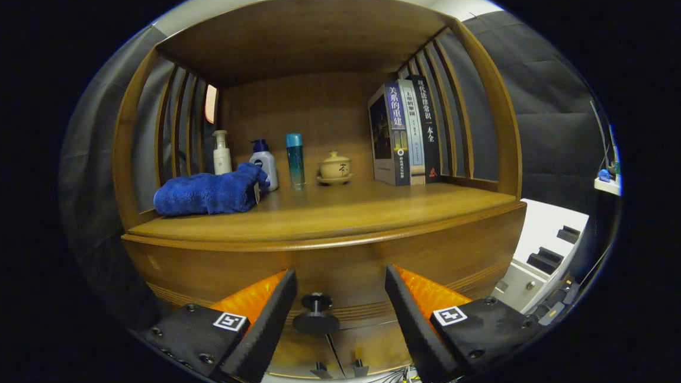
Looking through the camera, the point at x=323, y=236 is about 16.3 cm away.
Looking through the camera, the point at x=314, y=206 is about 26.0 cm away.
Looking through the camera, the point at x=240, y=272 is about 15.5 cm away.
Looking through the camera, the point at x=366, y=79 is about 49.5 cm away.
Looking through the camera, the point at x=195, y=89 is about 30.1 cm away.
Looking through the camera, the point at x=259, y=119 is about 48.8 cm away.
